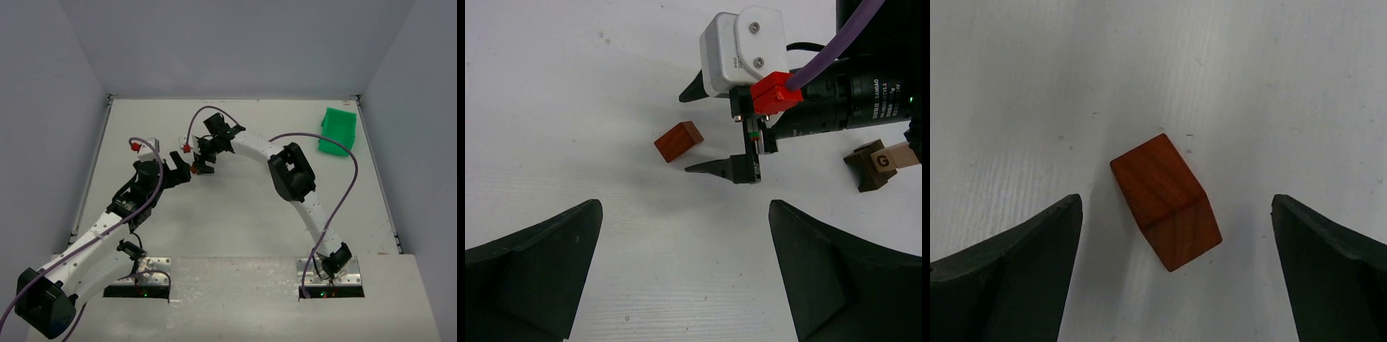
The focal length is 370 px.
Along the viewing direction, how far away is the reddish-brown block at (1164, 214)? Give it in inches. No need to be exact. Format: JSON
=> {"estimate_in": 6}
